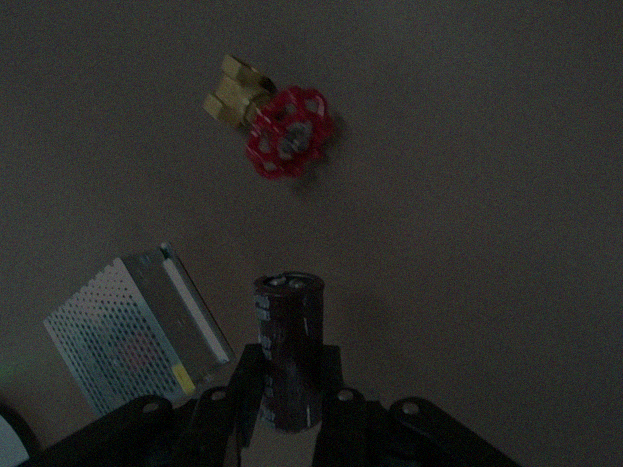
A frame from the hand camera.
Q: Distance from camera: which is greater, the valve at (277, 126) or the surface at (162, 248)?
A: For the valve at (277, 126) versus the surface at (162, 248), the deeper object is the surface at (162, 248).
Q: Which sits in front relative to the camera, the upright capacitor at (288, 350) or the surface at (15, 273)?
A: The upright capacitor at (288, 350) and the surface at (15, 273) differ in depth, and the closer of them is the upright capacitor at (288, 350).
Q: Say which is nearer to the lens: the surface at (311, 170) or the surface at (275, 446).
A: Of the surface at (311, 170) and the surface at (275, 446), the camera is closer to the surface at (311, 170).
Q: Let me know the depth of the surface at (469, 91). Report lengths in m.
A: Measured from the camera, the surface at (469, 91) is 0.186 meters away.
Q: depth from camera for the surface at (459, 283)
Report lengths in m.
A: From where the picture was taken, the surface at (459, 283) is about 0.204 meters away.
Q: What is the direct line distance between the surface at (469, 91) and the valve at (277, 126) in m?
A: The vector from the surface at (469, 91) to the valve at (277, 126) has a length of 0.097 meters.
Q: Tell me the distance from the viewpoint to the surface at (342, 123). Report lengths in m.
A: The camera sees the surface at (342, 123) at a depth of 0.212 meters.
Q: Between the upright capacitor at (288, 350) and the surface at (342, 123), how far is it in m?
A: The distance separating the surface at (342, 123) and the upright capacitor at (288, 350) is roughly 0.128 meters.
